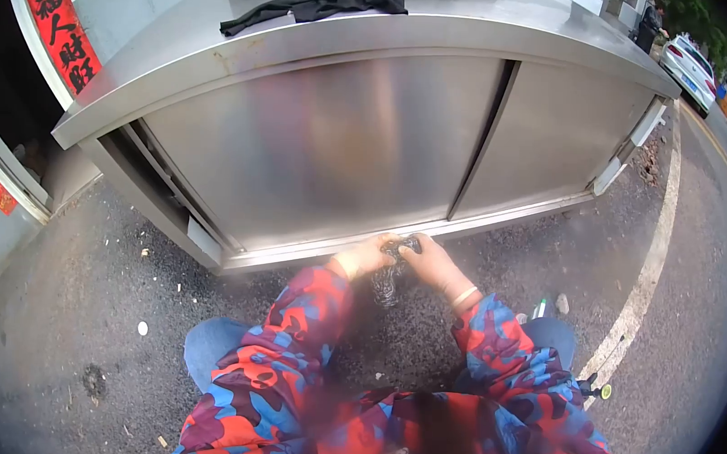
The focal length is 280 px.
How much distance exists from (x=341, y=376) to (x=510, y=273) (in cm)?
68.8

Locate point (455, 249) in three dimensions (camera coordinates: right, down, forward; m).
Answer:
(0.334, 0.082, 0.967)

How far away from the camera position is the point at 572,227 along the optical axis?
100.1 cm

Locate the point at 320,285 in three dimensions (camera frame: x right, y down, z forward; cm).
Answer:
(-6.8, 9.4, 43.6)

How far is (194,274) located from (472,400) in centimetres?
105.7

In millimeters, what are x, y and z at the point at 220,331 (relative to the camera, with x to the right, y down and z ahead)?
(-228, 173, 382)

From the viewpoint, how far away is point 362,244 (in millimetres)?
495

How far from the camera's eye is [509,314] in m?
0.375

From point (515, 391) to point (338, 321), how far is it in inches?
11.02

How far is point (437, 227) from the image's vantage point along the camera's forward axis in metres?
0.786

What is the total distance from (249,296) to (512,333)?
0.835 meters

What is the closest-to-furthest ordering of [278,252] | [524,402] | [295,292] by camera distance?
[524,402]
[295,292]
[278,252]

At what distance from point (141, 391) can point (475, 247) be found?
1439 millimetres

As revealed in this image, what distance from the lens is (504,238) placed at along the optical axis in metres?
0.983

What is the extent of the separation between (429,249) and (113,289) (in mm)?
1404

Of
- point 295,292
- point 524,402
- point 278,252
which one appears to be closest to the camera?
point 524,402

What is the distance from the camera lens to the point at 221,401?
0.735 feet

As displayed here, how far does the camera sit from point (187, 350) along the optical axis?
13.97 inches

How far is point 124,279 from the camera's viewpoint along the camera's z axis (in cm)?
92.6

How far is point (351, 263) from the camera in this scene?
0.467 m

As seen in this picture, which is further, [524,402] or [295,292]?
[295,292]
